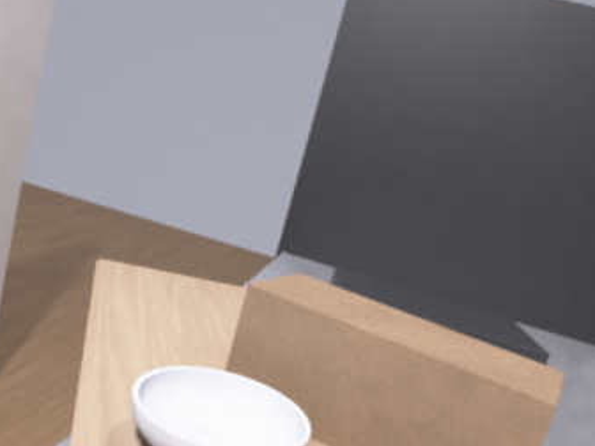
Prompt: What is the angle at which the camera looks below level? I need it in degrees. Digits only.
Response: 8

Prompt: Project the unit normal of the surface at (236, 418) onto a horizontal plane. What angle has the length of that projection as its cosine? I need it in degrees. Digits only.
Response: 59

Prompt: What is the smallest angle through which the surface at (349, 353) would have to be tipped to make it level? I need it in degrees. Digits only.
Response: 90

